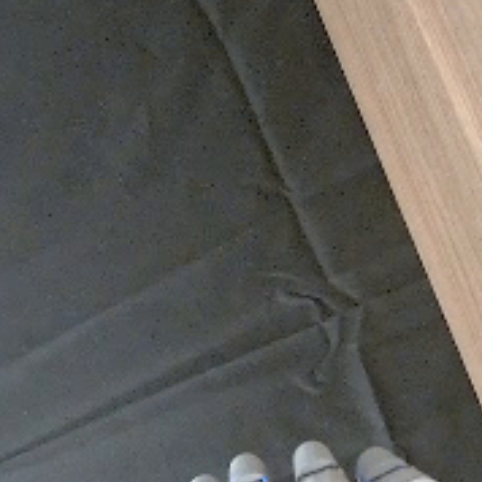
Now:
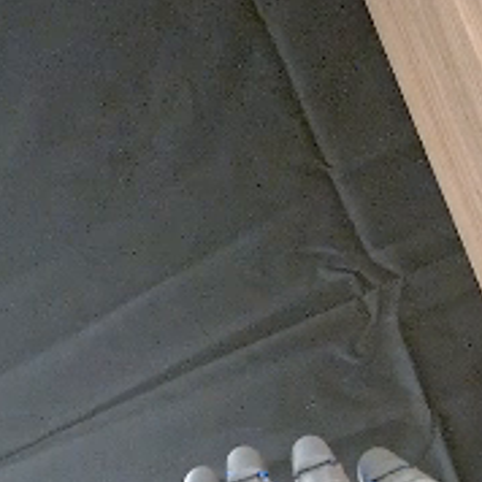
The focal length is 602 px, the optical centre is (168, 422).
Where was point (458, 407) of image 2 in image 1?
[423, 441]
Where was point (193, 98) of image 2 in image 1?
[150, 119]
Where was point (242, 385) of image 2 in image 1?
[196, 416]
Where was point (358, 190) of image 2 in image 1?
[318, 214]
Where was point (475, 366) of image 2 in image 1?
[440, 398]
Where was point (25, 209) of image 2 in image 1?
out of view
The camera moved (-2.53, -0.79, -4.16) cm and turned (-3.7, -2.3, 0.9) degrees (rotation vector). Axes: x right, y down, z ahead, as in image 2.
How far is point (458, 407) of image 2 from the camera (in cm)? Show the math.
Match in image 1: (423, 441)
Lens distortion: small
Without the rotation = (423, 441) rotated by (3.7, 2.3, -0.9) degrees = (452, 398)
Disparity in y = 398 - 407 = -9 px, too small to triangulate
Depth ~ 51.8 cm
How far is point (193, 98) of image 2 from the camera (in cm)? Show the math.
Match in image 1: (150, 119)
Lens distortion: small, but non-square pixels can throw off triangulation
Depth ~ 63.0 cm
